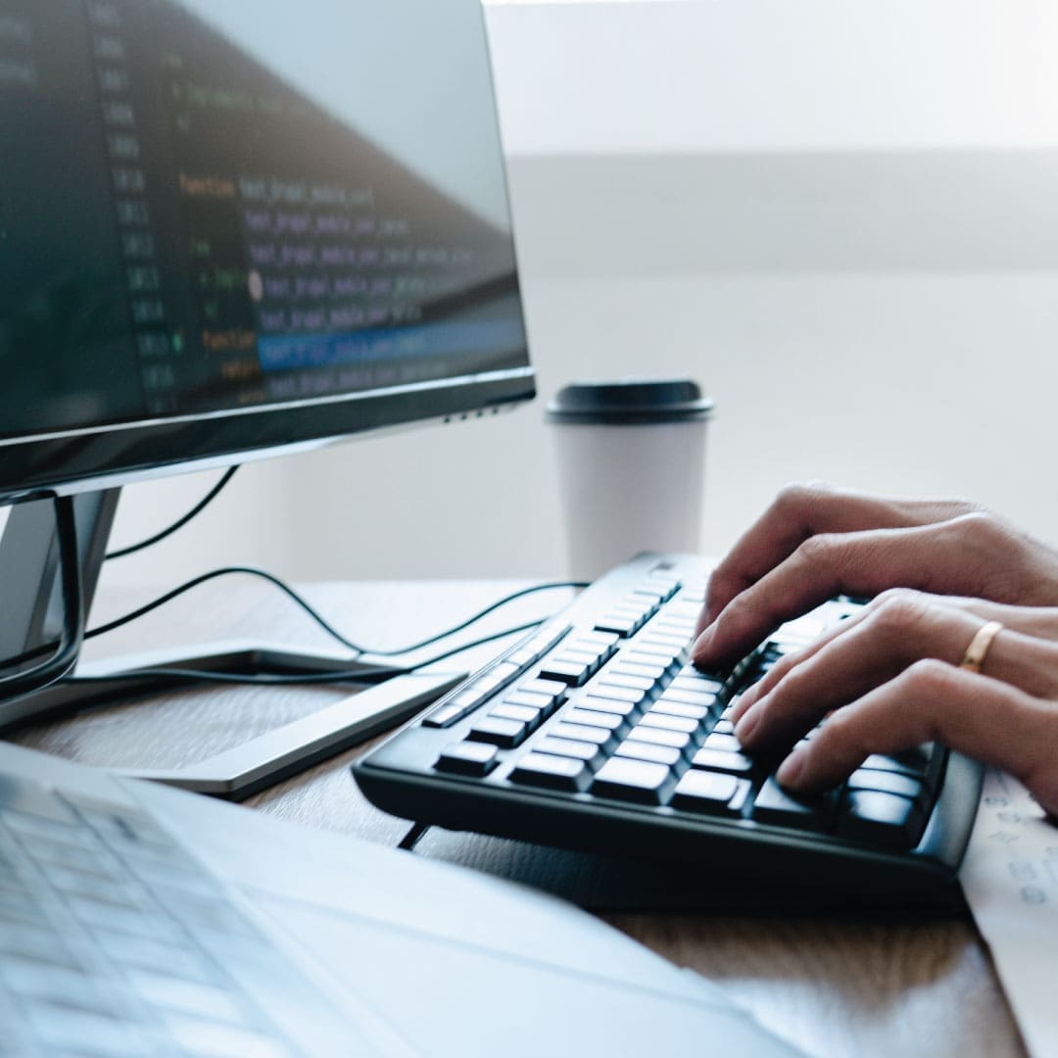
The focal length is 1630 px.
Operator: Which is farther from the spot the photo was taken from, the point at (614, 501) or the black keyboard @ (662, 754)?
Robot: The point at (614, 501)
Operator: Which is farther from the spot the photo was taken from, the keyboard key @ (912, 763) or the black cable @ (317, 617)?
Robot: The black cable
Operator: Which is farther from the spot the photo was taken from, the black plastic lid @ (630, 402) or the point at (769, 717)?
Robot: The black plastic lid @ (630, 402)
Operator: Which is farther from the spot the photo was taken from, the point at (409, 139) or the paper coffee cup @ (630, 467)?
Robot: The paper coffee cup @ (630, 467)
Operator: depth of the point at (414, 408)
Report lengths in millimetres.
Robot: 695 mm
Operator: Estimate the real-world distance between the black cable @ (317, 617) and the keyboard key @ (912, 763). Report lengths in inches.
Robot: 12.5 in
